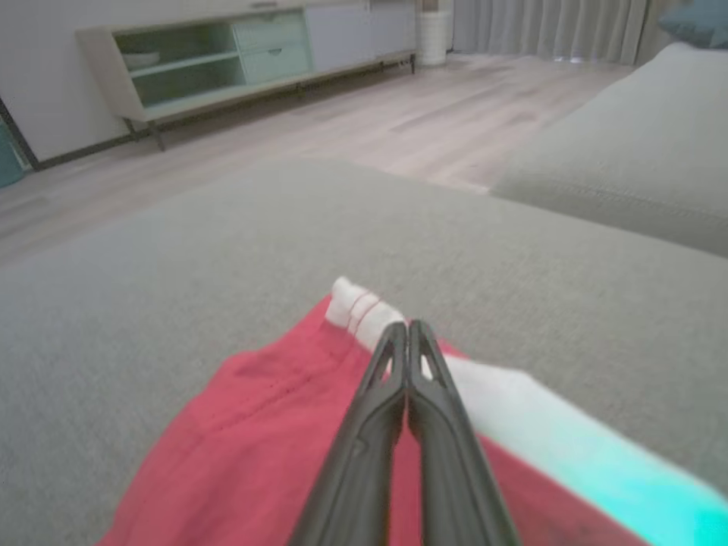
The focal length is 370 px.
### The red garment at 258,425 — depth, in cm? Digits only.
11.2

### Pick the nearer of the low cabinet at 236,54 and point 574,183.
point 574,183

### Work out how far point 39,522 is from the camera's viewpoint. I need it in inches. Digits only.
5.9

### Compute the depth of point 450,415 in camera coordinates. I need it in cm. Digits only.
6.7

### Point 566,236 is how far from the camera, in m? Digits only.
0.264

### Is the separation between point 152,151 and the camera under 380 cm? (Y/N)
Y

